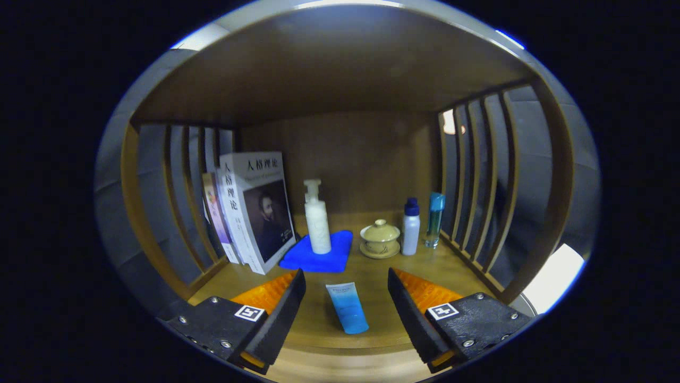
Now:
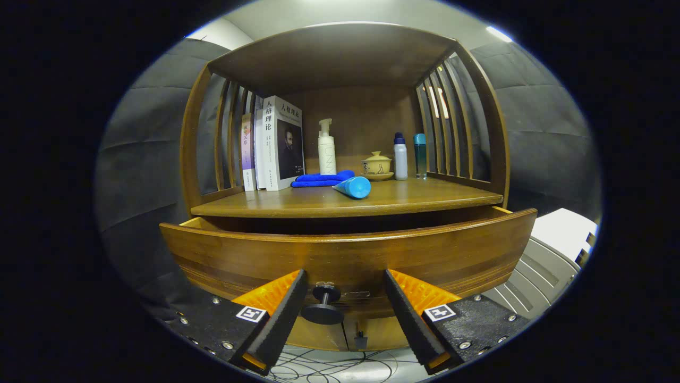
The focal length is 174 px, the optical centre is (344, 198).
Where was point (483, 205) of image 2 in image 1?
hidden
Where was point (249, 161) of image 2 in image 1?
[225, 236]
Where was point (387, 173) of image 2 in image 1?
[392, 251]
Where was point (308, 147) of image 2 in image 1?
[295, 202]
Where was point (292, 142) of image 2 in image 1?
[272, 210]
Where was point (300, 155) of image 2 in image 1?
[285, 217]
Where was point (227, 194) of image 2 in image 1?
[212, 274]
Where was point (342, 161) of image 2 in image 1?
[337, 220]
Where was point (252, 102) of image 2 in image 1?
[214, 148]
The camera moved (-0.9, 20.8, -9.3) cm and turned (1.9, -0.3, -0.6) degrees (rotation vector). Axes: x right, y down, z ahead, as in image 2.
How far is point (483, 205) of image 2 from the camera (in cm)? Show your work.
In image 1: hidden, so can't triangulate
Estimated depth: about 20.2 cm
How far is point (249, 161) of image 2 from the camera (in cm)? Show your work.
In image 1: (225, 236)
Lens distortion: too large to triangulate
Estimated depth: about 38.7 cm
